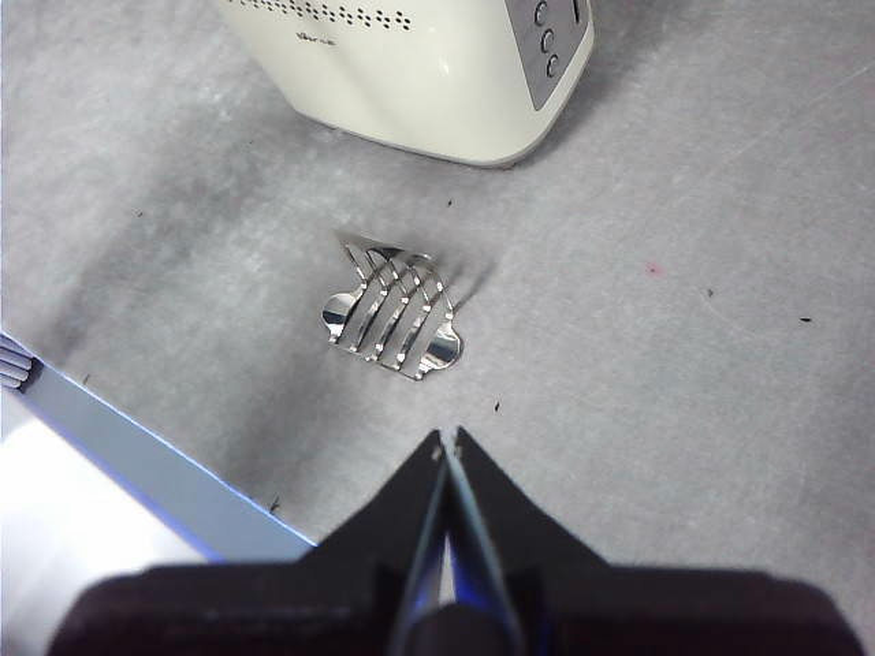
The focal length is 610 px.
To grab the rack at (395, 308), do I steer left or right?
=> Left, that's it.
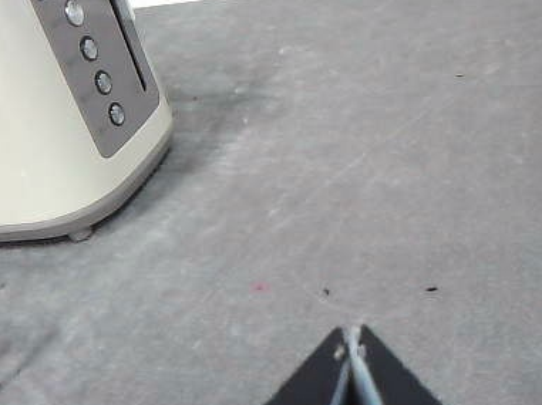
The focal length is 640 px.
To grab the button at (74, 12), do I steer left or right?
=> Left, that's it.
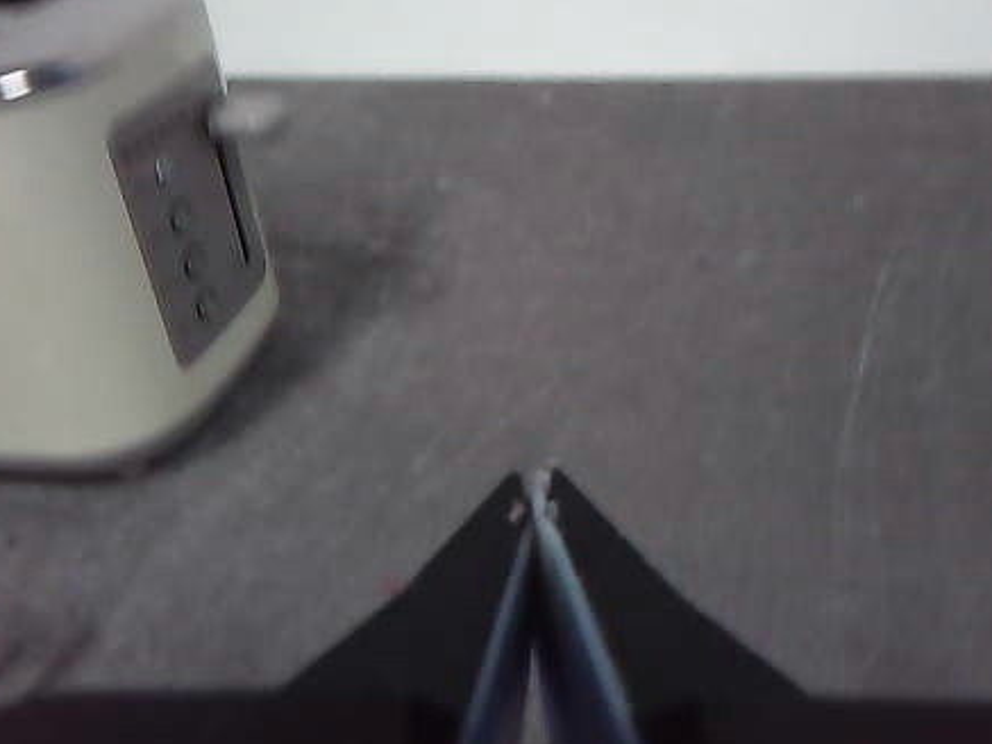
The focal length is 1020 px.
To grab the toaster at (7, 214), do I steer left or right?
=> Left, that's it.
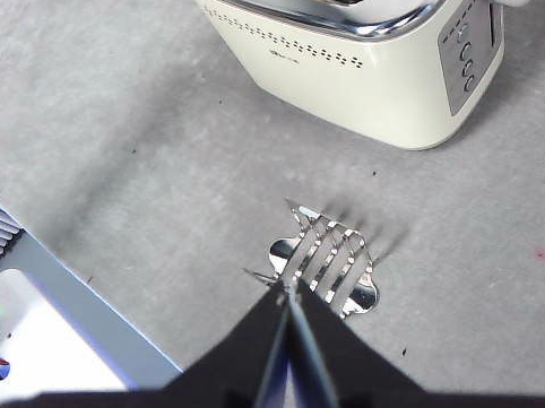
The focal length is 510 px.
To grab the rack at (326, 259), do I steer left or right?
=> Right, that's it.
